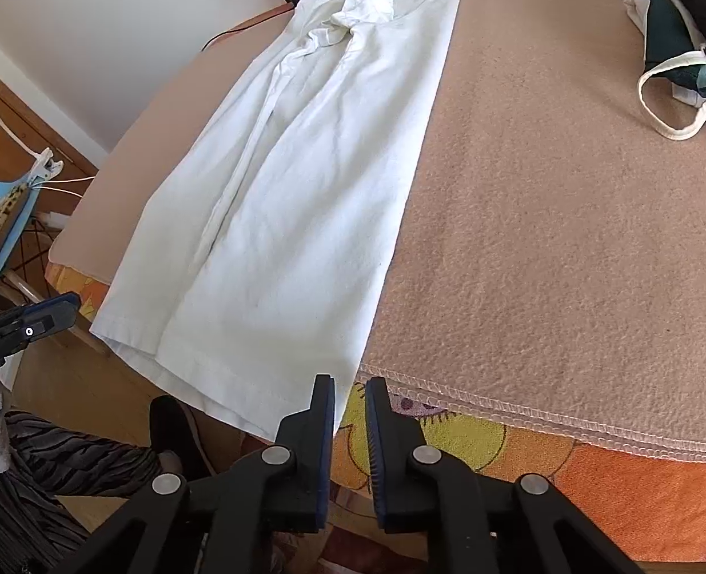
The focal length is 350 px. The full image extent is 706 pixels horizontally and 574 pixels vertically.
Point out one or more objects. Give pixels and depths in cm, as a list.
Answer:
- blanket (571, 222): 13.6 cm

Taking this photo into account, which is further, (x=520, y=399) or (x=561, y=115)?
(x=561, y=115)

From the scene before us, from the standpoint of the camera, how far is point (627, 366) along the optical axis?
103 millimetres

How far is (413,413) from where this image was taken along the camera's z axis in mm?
129

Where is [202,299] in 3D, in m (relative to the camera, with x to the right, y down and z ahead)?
(-0.081, 0.007, 0.179)

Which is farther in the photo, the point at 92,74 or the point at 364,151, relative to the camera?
the point at 92,74

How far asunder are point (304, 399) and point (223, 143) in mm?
229

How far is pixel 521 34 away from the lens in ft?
0.699

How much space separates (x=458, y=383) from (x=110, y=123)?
5.454 feet

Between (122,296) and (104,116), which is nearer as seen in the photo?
(122,296)

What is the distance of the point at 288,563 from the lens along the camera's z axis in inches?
16.79

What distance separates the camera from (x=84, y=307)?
28.1 centimetres

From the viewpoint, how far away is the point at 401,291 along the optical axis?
0.152m

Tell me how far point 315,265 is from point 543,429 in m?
0.121

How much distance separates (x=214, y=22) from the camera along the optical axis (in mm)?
598

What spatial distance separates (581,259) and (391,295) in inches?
3.38

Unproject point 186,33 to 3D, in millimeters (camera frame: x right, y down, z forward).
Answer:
(-406, -636, 636)

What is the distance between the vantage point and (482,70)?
0.669 feet
